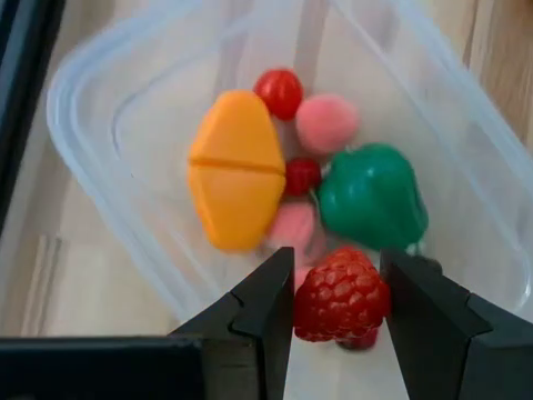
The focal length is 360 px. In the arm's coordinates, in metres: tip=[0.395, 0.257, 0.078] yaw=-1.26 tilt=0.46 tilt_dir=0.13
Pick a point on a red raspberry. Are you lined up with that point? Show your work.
Red raspberry: at (342, 299)
Going straight down, the gripper lands at: (344, 266)
Gap right in the image ≈ -0.003 m
Gap up in the image ≈ -0.007 m
Image right, in the arm's axes = (cos(yaw), sin(yaw)) = (cos(-1.26), sin(-1.26)) = (0.306, -0.952)
Image up, in the arm's axes = (-sin(yaw), cos(yaw)) = (0.952, 0.306)
Move = gap right · image right + gap up · image up = -0.003 · (0.306, -0.952) + (-0.007) · (0.952, 0.306) = (-0.008, 0.001) m
New position = tip + move = (0.395, 0.257) + (-0.008, 0.001) = (0.387, 0.258) m
Distance to move = √((-0.008)² + 0.001²) = 0.008 m
Lined up (within 0.02 m)? 0.008 < 0.02, so yes
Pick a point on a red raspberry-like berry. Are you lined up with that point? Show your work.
Red raspberry-like berry: at (302, 173)
Going straight down, the gripper lands at: (344, 266)
Gap right in the image ≈ -0.008 m
Gap up in the image ≈ 0.041 m
Image right, in the arm's axes = (cos(yaw), sin(yaw)) = (cos(-1.26), sin(-1.26)) = (0.306, -0.952)
Image up, in the arm's axes = (-sin(yaw), cos(yaw)) = (0.952, 0.306)
Move = gap right · image right + gap up · image up = -0.008 · (0.306, -0.952) + 0.041 · (0.952, 0.306) = (0.037, 0.020) m
New position = tip + move = (0.395, 0.257) + (0.037, 0.020) = (0.432, 0.277) m
Distance to move = √(0.037² + 0.020²) = 0.042 m
Lined up (within 0.02 m)? 0.042 ≥ 0.02, so no
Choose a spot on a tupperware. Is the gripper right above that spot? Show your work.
Tupperware: at (139, 82)
Going straight down, the gripper lands at: (344, 266)
Gap right in the image ≈ -0.098 m
Gap up in the image ≈ 0.095 m
Image right, in the arm's axes = (cos(yaw), sin(yaw)) = (cos(-1.26), sin(-1.26)) = (0.306, -0.952)
Image up, in the arm's axes = (-sin(yaw), cos(yaw)) = (0.952, 0.306)
Move = gap right · image right + gap up · image up = -0.098 · (0.306, -0.952) + 0.095 · (0.952, 0.306) = (0.060, 0.122) m
New position = tip + move = (0.395, 0.257) + (0.060, 0.122) = (0.455, 0.379) m
Distance to move = √(0.060² + 0.122²) = 0.136 m
Lined up (within 0.02 m)? 0.136 ≥ 0.02, so no
